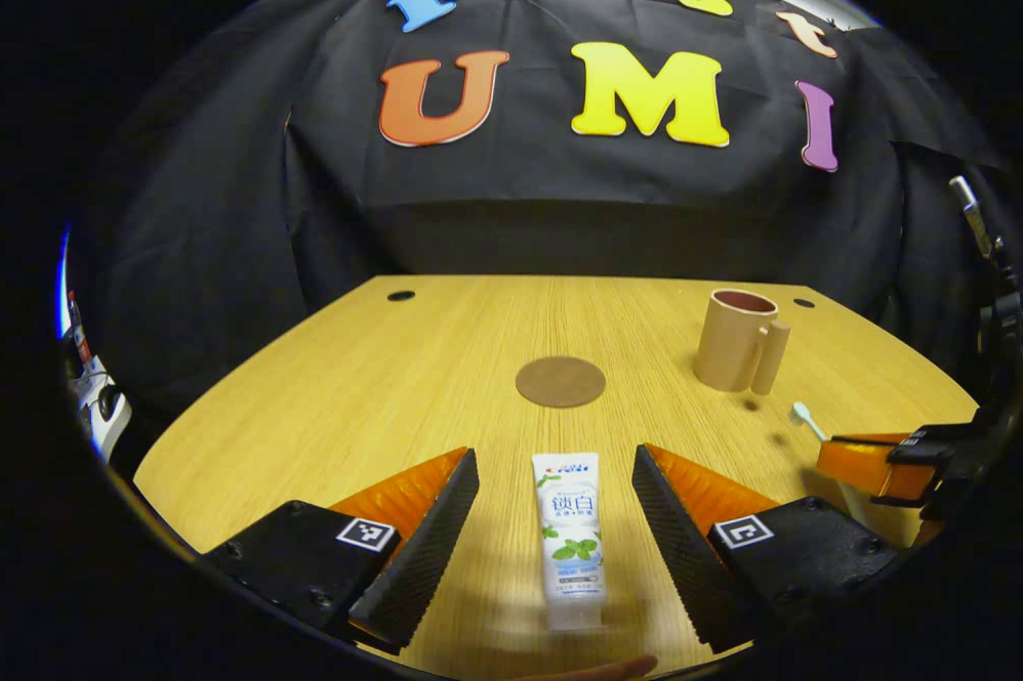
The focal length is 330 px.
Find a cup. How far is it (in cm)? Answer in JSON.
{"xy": [738, 341], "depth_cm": 27.6}
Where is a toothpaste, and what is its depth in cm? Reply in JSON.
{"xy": [569, 540], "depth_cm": 14.3}
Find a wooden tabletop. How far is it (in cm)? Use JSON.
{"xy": [400, 394], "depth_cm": 28.5}
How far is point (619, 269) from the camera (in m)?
0.66
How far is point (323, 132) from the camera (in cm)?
46.2
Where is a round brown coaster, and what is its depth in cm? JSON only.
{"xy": [561, 381], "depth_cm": 32.1}
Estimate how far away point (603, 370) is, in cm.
34.6
